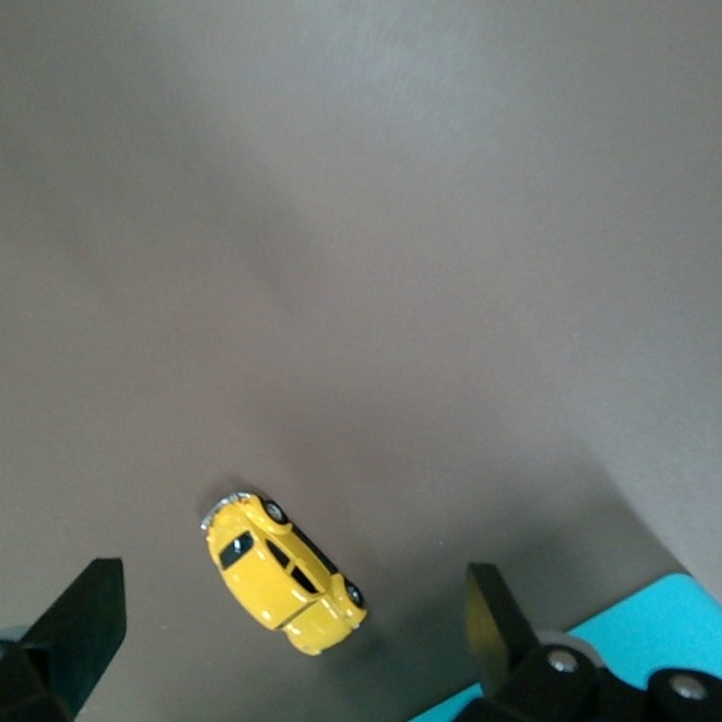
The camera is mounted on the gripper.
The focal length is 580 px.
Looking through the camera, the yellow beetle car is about 317 mm away.
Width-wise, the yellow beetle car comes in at 51 mm.
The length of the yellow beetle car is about 107 mm.
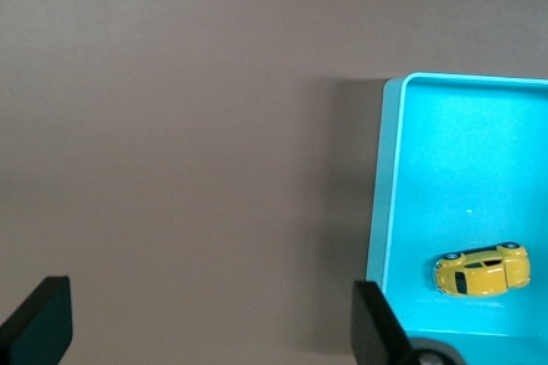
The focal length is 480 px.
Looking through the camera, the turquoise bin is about 549 mm away.
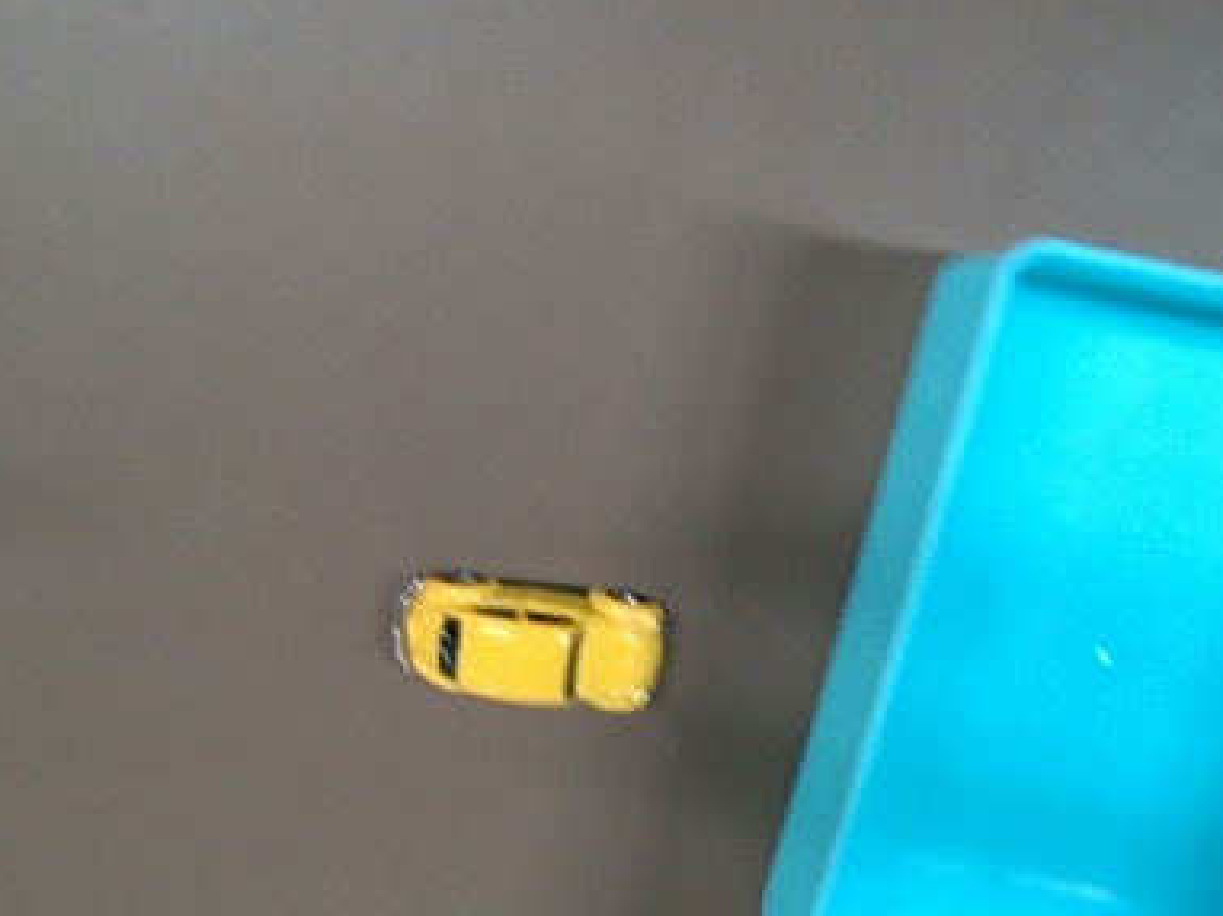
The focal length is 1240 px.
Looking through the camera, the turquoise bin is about 532 mm away.
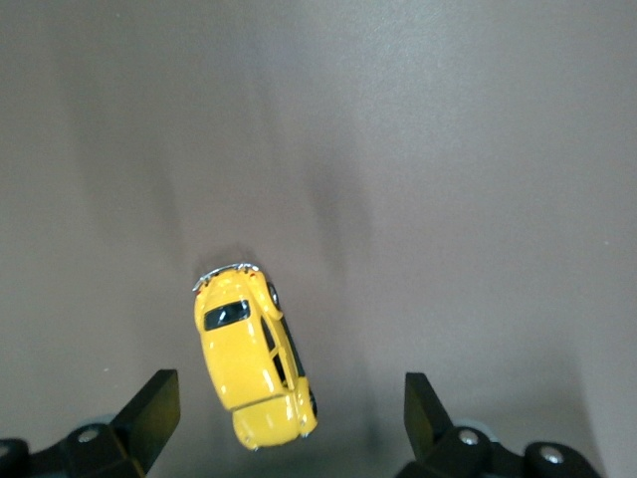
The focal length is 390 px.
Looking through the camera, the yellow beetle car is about 202 mm away.
